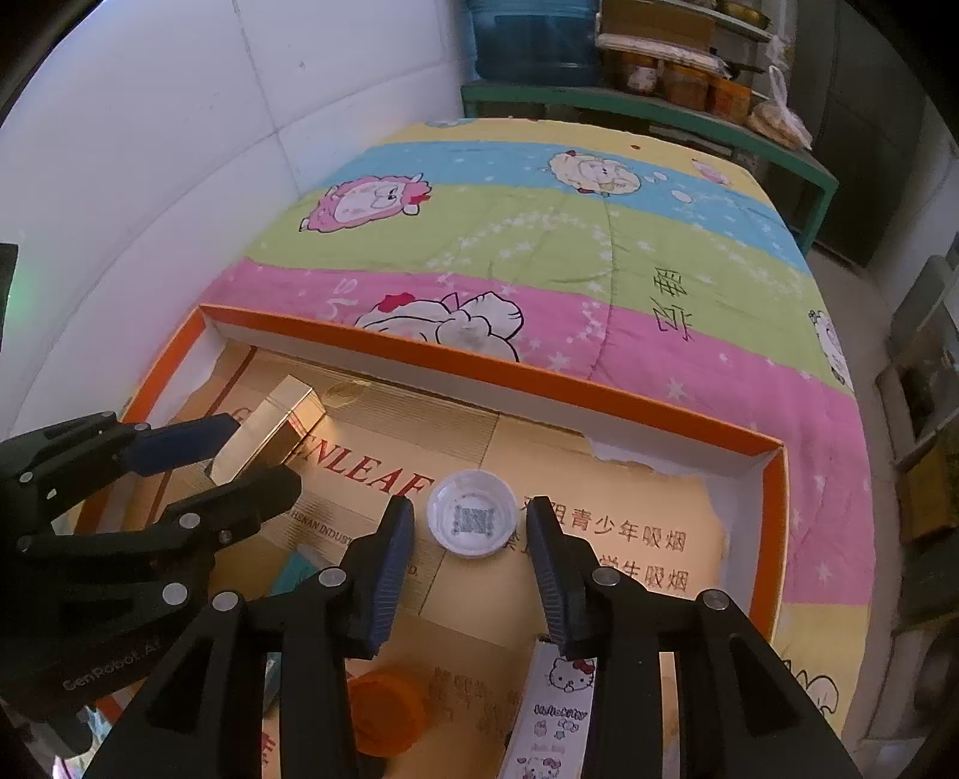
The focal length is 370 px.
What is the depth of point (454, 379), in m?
0.145
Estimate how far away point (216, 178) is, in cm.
22.0
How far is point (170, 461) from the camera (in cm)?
11.6
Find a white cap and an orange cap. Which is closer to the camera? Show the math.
White cap: at (471, 509), depth ≈ 12.6 cm
Orange cap: at (388, 707), depth ≈ 8.7 cm
Compare the depths: 8.7 < 12.6
Answer: orange cap
